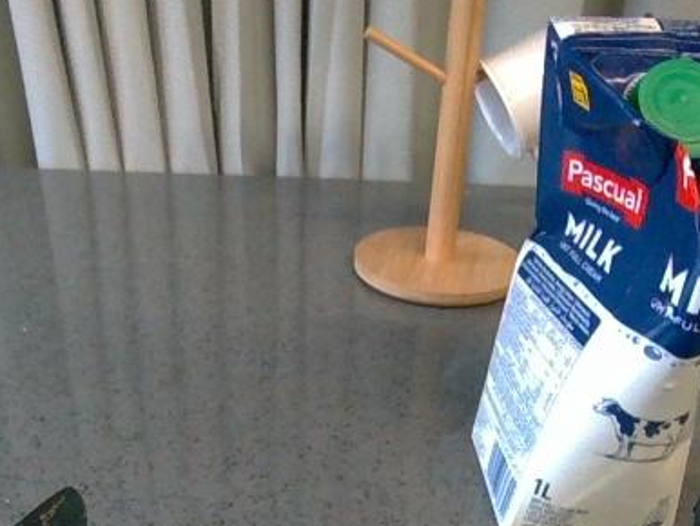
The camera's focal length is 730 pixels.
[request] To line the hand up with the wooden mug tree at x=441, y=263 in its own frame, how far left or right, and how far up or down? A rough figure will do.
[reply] 3 in to the right; 5 in down
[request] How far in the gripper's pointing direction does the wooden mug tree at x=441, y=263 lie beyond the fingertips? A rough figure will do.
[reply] 16 in
